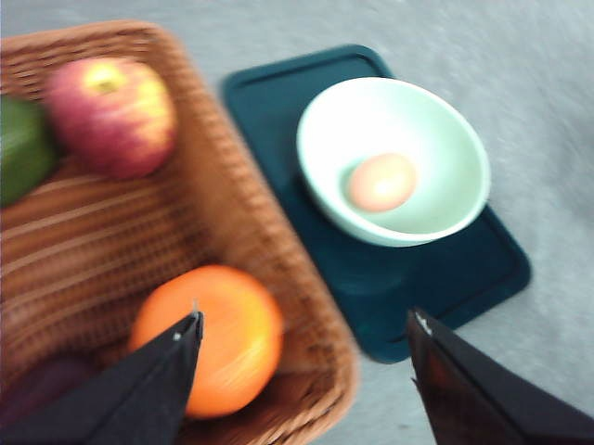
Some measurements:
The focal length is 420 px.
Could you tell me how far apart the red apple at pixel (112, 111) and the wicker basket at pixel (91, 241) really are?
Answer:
They're about 0.088 meters apart.
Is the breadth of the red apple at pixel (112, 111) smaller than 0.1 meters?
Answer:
yes
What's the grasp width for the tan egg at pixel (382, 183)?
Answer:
Around 0.058 meters, I'd say.
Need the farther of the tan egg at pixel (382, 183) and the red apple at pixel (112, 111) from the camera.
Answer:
The tan egg, I'd say.
